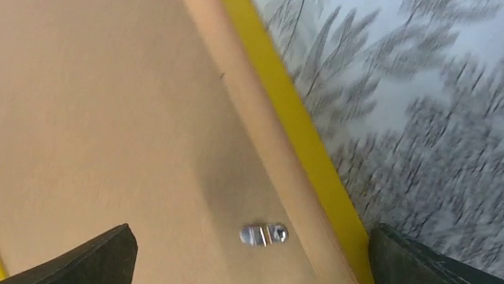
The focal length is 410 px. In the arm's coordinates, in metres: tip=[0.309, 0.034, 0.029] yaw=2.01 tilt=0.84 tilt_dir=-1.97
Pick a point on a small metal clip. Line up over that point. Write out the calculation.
Small metal clip: at (259, 234)
Where the gripper would land: (283, 216)
Gap right in the image ≈ -0.011 m
Gap up in the image ≈ -0.010 m
Image right, in the arm's axes = (cos(yaw), sin(yaw)) = (cos(2.01), sin(2.01)) = (-0.425, 0.905)
Image up, in the arm's axes = (-sin(yaw), cos(yaw)) = (-0.905, -0.425)
Move = gap right * image right + gap up * image up = -0.011 * (-0.425, 0.905) + (-0.010) * (-0.905, -0.425) = (0.014, -0.006) m
Target = tip + move = (0.309, 0.034) + (0.014, -0.006) = (0.323, 0.028) m
Length of the move = sqrt(0.014^2 + (-0.006)^2) = 0.015 m
Already lined up (within 0.02 m)? 0.015 < 0.02, so yes
